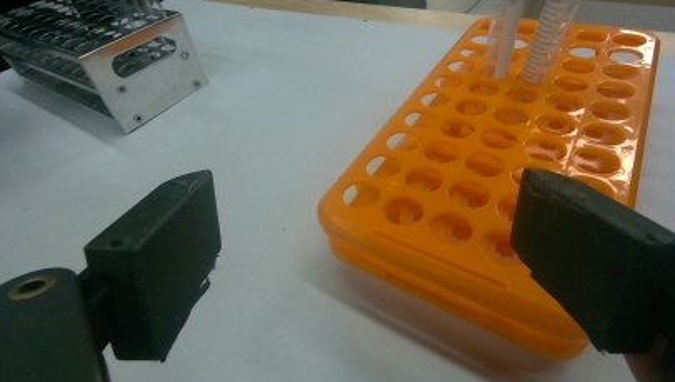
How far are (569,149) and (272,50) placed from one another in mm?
345

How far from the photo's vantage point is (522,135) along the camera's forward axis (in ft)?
0.618

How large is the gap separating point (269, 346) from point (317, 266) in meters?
0.050

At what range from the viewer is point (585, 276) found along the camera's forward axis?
7.3 cm

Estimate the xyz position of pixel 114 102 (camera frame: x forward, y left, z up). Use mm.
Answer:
(318, 197, 78)

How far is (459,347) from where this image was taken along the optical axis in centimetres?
16.6

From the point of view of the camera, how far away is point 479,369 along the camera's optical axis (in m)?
0.158

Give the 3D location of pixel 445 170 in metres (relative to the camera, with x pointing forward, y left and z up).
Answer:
(0.178, -0.053, 0.010)

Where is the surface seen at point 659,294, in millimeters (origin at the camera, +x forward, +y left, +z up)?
(63, -57, -18)

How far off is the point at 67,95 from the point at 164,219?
0.400m

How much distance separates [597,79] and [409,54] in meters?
0.193

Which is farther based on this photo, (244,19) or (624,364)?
(244,19)

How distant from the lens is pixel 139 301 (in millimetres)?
65

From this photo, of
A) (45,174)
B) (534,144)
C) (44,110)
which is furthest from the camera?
(44,110)

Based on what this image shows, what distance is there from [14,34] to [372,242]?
1.394 feet

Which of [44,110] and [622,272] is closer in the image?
[622,272]

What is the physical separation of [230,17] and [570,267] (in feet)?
1.839

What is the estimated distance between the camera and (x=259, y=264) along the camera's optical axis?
215 mm

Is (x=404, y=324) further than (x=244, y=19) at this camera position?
No

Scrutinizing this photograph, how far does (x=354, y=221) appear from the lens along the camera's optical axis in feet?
0.541

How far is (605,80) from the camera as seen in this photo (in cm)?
21.2

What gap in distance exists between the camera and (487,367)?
15.8cm

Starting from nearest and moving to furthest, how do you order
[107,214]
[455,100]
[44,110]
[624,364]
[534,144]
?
[624,364] < [534,144] < [455,100] < [107,214] < [44,110]
